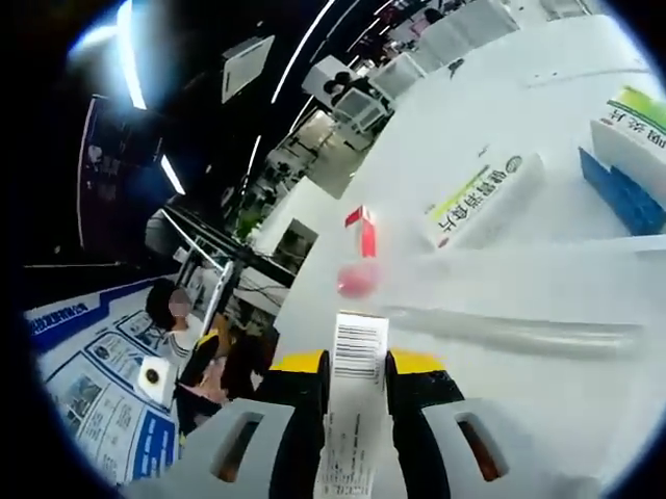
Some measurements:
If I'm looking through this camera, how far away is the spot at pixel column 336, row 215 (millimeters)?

490 mm

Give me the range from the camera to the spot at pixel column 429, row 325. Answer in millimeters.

160 mm

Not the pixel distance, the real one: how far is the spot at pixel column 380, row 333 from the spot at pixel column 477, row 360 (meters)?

0.069 m

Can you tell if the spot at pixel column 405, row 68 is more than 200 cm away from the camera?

no

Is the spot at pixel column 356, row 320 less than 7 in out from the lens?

yes

